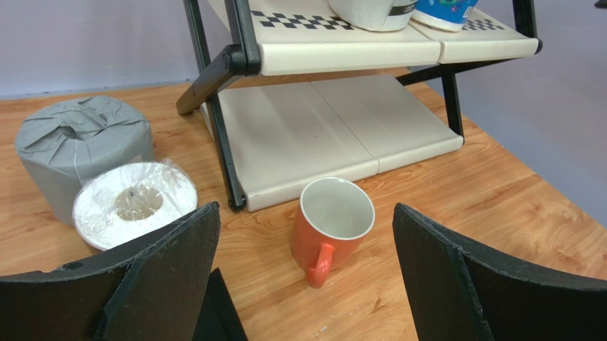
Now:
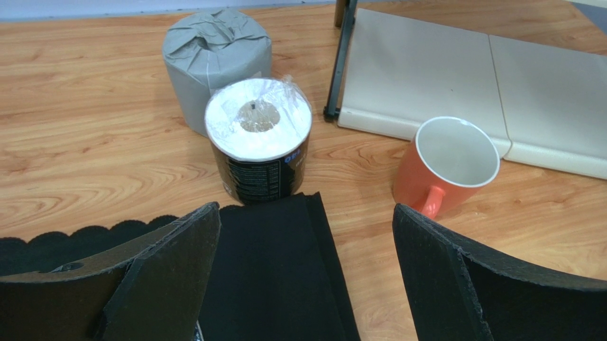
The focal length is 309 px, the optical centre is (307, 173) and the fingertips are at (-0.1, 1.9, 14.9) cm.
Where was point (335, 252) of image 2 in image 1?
[241, 330]
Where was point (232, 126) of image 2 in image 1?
[107, 218]
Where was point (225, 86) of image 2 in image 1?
[99, 175]
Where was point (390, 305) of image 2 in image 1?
out of view
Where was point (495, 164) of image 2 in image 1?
[371, 212]
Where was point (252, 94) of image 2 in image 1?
[129, 180]
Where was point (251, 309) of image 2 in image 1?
out of view
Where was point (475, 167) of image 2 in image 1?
[356, 219]
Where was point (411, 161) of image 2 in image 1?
[301, 223]
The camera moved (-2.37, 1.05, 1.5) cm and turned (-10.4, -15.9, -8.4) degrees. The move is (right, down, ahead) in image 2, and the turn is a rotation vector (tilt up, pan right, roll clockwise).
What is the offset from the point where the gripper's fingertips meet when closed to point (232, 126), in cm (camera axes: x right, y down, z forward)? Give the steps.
Same point in image 1: (107, 218)
Lens distortion: small, but the parallax is too slight for a reliable depth
Estimated depth ≈ 27.2 cm
Right of the camera = (x − centre x) × depth ÷ focal length = (232 − 307) × 27.2 ÷ 309 = -6.6 cm
Down from the camera = (y − centre y) × depth ÷ focal length = (126 − 173) × 27.2 ÷ 309 = -4.1 cm
Offset = (right, down, depth) − fingertips = (-6.6, -4.1, 27.2) − (-0.1, 1.9, 14.9) = (-6.5, -6.0, 12.3) cm
If I closed now, would that point be between the fingertips? no
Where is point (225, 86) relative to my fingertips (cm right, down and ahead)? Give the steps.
Same point in image 1: (99, 175)
Lens distortion: small, but the parallax is too slight for a reliable depth
Estimated depth ≈ 30.2 cm
Right of the camera = (x − centre x) × depth ÷ focal length = (225 − 307) × 30.2 ÷ 309 = -8.0 cm
Down from the camera = (y − centre y) × depth ÷ focal length = (86 − 173) × 30.2 ÷ 309 = -8.5 cm
Offset = (right, down, depth) − fingertips = (-8.0, -8.5, 30.2) − (-0.1, 1.9, 14.9) = (-7.9, -10.4, 15.3) cm
If I closed now, would that point be between the fingertips? no
